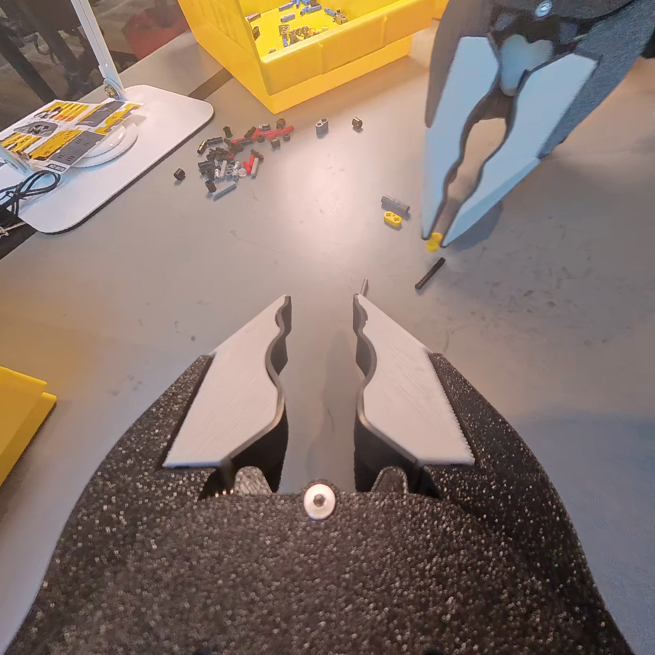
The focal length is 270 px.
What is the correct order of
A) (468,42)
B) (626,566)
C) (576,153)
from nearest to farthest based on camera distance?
1. (626,566)
2. (468,42)
3. (576,153)

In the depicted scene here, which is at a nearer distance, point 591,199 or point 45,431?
point 45,431

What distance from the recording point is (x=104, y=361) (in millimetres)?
191

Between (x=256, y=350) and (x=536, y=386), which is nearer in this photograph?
(x=256, y=350)

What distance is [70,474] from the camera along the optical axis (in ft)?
0.525

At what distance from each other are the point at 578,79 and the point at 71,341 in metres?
0.341

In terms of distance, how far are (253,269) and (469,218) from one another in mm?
155

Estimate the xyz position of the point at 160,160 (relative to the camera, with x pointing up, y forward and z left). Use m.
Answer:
(0.176, 0.289, 0.176)

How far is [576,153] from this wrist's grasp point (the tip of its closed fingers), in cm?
26.1

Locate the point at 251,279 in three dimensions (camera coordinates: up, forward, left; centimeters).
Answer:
(3.7, 21.0, 5.8)

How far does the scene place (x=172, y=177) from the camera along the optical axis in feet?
0.900

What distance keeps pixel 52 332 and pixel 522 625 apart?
29.0 centimetres

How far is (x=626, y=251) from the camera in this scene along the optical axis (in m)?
0.187

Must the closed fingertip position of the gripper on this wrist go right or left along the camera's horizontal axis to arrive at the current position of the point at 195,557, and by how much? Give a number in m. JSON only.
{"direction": "left", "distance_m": 0.022}

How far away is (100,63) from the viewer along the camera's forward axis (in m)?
0.301

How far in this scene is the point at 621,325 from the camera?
0.543 feet

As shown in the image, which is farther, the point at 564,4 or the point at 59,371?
the point at 59,371

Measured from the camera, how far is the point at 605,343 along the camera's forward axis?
16.2 cm

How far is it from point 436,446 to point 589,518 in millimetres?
129

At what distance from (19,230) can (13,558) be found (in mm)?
275

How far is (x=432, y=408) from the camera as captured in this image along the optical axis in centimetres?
7.6

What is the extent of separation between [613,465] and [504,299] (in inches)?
3.99

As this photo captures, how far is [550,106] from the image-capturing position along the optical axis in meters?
0.140

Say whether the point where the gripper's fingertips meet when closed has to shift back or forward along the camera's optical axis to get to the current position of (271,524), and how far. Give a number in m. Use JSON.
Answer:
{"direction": "back", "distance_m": 0.104}

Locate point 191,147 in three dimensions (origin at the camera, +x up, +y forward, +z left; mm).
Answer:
(192, 294, 145)

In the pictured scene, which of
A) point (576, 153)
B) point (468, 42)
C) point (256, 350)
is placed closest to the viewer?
point (256, 350)

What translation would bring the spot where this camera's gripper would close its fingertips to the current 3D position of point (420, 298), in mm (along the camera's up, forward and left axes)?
(6, 35, -64)
